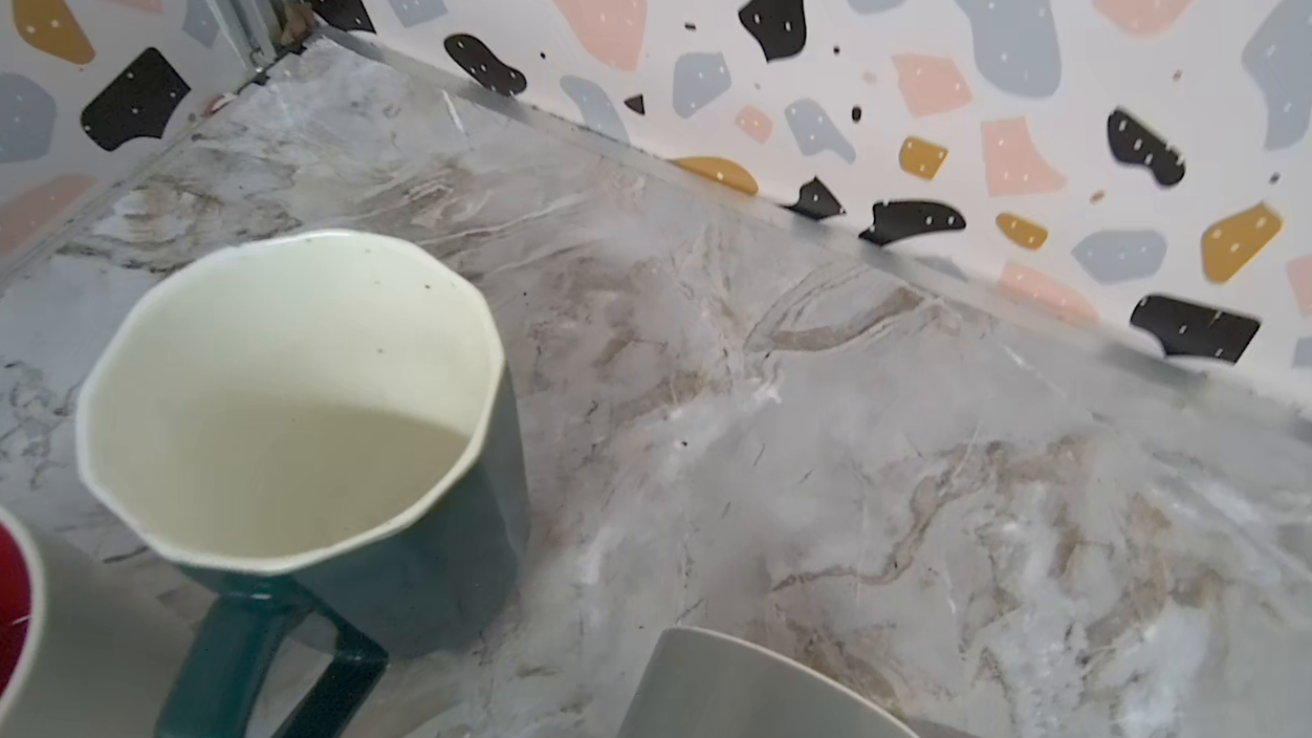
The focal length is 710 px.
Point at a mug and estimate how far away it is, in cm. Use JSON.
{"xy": [300, 417], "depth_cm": 19.7}
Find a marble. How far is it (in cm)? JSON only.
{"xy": [1228, 622], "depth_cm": 27.8}
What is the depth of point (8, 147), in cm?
31.9
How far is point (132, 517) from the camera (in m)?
0.13
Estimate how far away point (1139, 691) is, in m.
0.26
